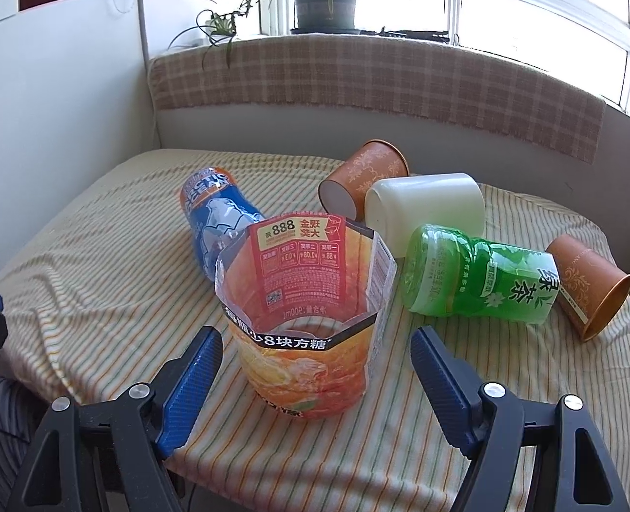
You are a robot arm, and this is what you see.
Is the surface at (150, 95) nearer the camera than the surface at (503, 239), or is it the reverse?
surface at (503, 239)

How far from the camera would you say the surface at (245, 265) is, in cm? Just the number.
15.2

Find the real distance, not the image one, between the surface at (112, 158) and the surface at (366, 97). I need it in cm. Just the number.
53.8

Please tell me the depth of the surface at (366, 97) as seen from the camera. I need it in cm. Just the number.
45.0

what depth is the surface at (105, 257) at
I need it in cm. Just the number.
27.9

